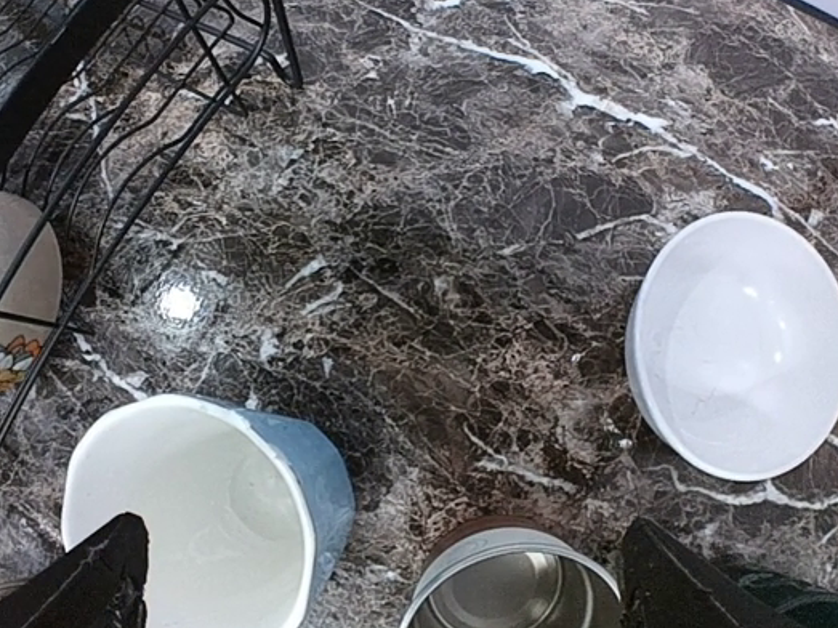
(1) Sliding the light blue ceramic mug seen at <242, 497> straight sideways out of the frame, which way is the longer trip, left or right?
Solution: Right
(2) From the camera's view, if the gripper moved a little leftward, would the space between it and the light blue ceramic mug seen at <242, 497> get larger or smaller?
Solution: Smaller
